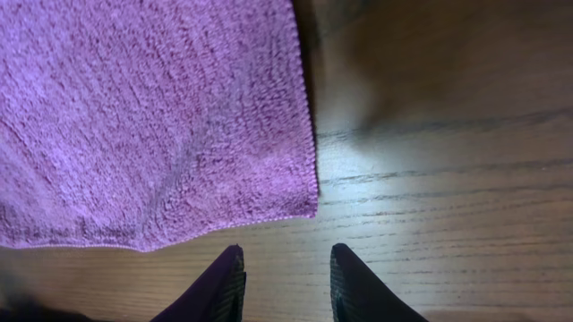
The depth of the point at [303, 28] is 101 mm.
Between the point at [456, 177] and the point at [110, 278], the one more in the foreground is the point at [456, 177].
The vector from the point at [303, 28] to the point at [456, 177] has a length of 80 mm.
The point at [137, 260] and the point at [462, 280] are 199 mm apart.
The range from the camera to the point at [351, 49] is 99 mm.
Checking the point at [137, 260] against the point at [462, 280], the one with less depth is the point at [462, 280].
